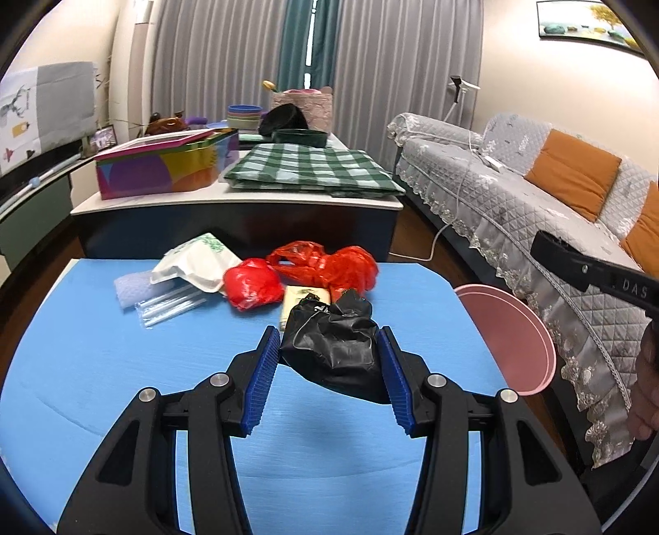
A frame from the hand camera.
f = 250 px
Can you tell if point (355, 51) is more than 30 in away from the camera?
yes

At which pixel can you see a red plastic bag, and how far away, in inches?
(251, 288), 11 in

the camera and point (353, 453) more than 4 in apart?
yes

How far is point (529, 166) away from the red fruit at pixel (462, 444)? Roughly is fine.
I'd need a view that shows the red fruit, and this one doesn't.

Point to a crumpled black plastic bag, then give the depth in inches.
(336, 350), 4 in

